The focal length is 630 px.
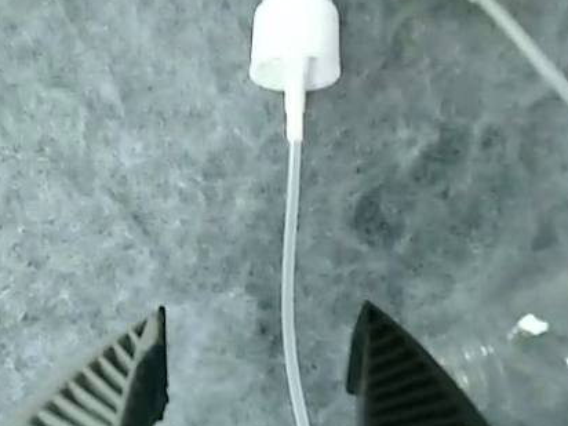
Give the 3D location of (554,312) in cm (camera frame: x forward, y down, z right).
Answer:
(15.8, 2.4, 6.5)

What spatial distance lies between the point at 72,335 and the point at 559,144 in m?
0.128

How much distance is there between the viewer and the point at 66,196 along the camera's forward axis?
0.501 ft

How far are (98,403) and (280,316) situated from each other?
6.4 centimetres

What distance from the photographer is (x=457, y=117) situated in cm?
15.9

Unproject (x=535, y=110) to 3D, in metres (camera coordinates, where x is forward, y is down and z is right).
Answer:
(0.160, -0.024, 0.060)

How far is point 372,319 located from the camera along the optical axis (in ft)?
0.431

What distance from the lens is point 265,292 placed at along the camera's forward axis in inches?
6.06

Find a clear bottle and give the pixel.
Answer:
[567,355]

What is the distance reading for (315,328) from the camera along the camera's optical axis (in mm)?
154

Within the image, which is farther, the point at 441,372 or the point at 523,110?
the point at 523,110

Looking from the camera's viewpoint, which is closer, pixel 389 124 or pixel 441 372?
pixel 441 372

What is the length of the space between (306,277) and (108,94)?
2.64 inches

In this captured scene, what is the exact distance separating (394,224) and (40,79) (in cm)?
9.5

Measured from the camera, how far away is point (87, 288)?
0.152m

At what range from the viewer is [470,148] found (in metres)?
0.159

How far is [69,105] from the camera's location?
155 millimetres
